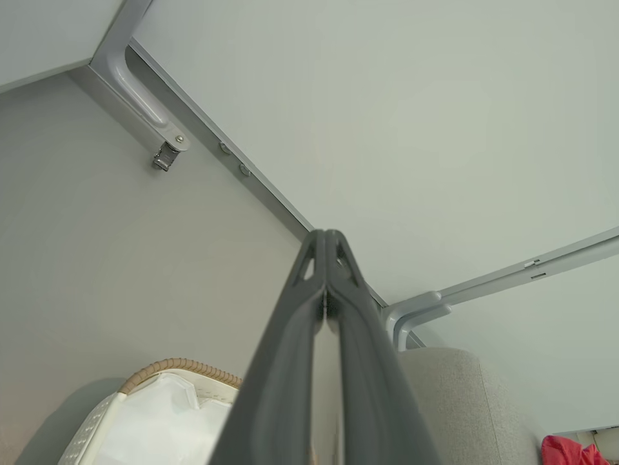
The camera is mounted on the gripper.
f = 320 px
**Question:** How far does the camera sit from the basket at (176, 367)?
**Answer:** 37.1 centimeters

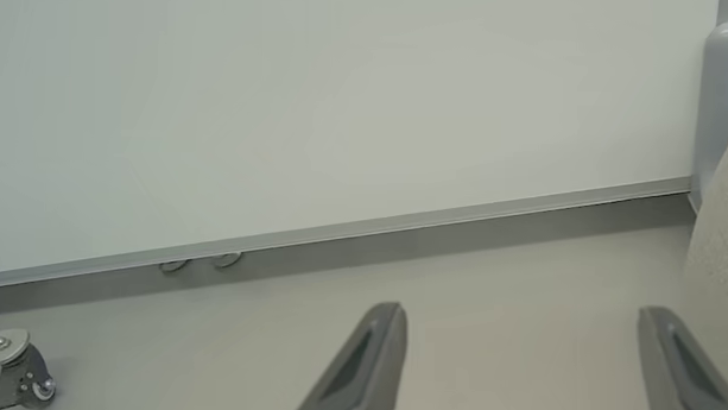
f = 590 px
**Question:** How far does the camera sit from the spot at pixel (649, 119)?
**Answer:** 58.6 centimeters

